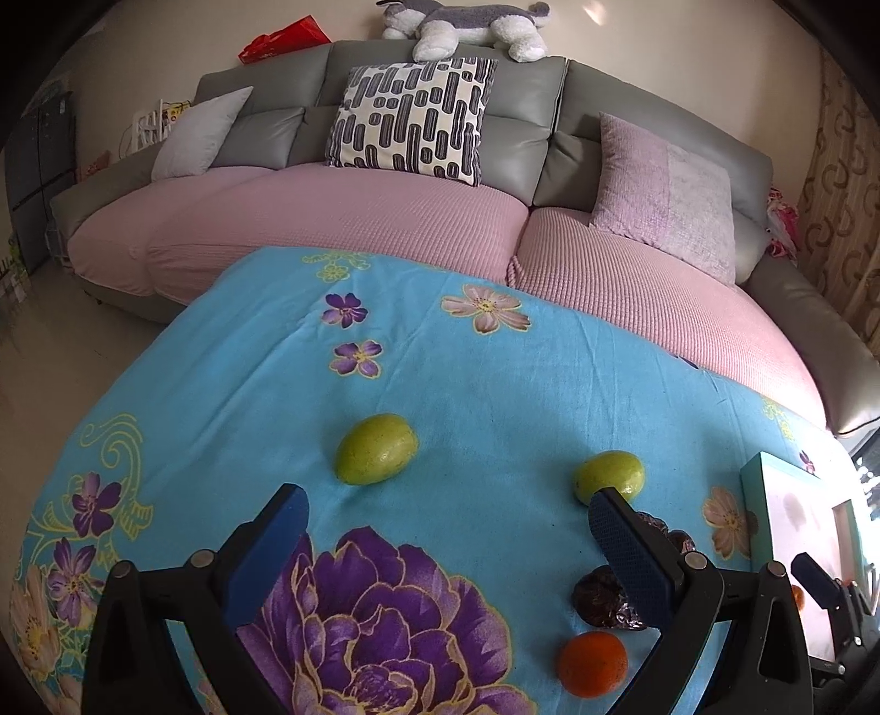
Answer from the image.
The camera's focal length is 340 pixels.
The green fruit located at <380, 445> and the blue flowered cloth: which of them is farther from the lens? The green fruit.
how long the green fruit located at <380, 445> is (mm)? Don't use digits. Fifty-one millimetres.
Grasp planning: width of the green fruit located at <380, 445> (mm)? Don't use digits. Thirty-five millimetres.
